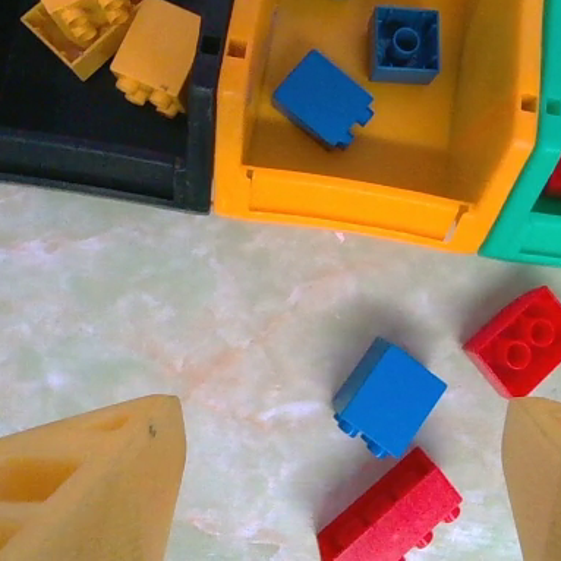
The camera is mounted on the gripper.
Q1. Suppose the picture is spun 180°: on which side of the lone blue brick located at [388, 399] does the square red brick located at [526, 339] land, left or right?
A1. left

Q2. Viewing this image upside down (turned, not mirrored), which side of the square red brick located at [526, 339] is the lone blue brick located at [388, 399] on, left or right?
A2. right

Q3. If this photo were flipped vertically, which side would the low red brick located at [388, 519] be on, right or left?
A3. right

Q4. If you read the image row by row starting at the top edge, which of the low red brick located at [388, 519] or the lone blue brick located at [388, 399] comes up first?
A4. the lone blue brick

